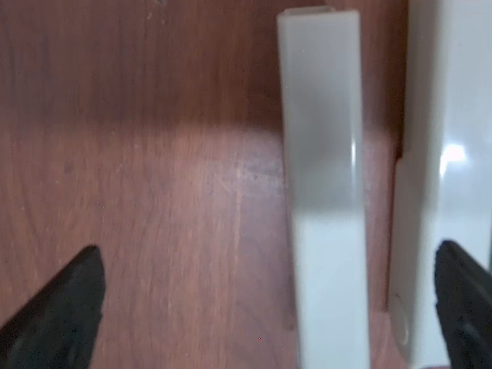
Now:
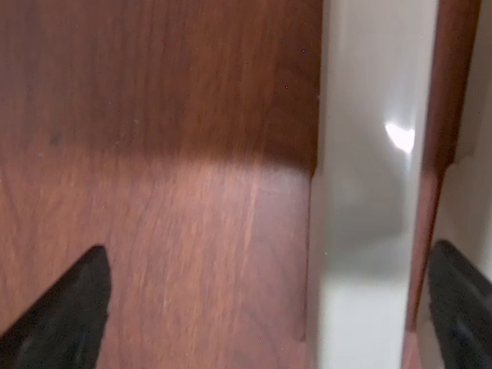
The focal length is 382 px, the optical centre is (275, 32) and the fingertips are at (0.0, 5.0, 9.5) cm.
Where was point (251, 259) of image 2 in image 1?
[241, 258]
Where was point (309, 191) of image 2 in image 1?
[285, 195]
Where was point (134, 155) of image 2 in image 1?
[136, 175]
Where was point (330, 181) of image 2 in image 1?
[296, 190]
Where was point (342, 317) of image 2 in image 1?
[316, 302]
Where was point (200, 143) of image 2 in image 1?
[190, 159]
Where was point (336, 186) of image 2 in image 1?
[300, 194]
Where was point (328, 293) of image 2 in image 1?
[303, 283]
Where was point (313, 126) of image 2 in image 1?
[281, 139]
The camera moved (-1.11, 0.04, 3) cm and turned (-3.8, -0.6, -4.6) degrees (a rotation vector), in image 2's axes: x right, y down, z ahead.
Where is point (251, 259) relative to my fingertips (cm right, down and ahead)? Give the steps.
Match in image 1: (241, 258)
Lens distortion: small
Corrected for the turn = (241, 258) rotated by (3.8, 0.6, 4.6) degrees = (230, 222)
Shift in y = 222 - 259 = -37 px
Pixels from centre = 222 - 32 = 190 px
Depth = (focal length * move down - pixels from centre * move ahead) / shift = (382 * 0.04 - 190 * 3) / (-37) = (15.28 - 570) / (-37) = -554.72 / (-37) = 15.0 cm
Right of the camera ≈ -0.9 cm
Down from the camera ≈ 8.3 cm
From the fingertips = (right, down, depth) - fingertips = (-0.9, 8.3, 15.0) - (0.0, 5.0, 9.5) = (-0.9, 3.3, 5.5) cm
Between the fingers? no
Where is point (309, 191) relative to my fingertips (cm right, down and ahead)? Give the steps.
Match in image 1: (285, 195)
Lens distortion: small
Corrected for the turn = (285, 195) rotated by (3.8, 0.6, 4.6) degrees = (277, 166)
Shift in x = 277 - 309 = -32 px
Pixels from centre = 277 - 275 = 2 px
Depth = (focal length * move right - pixels from centre * move ahead) / shift = (382 * (-1.11) - 2 * 3) / (-32) = (-424.02 - 6) / (-32) = -430.02 / (-32) = 13.4 cm
Right of the camera ≈ 1.2 cm
Down from the camera ≈ 5.2 cm
From the fingertips = (right, down, depth) - fingertips = (1.2, 5.2, 13.4) - (0.0, 5.0, 9.5) = (1.2, 0.2, 3.9) cm
Between the fingers? no
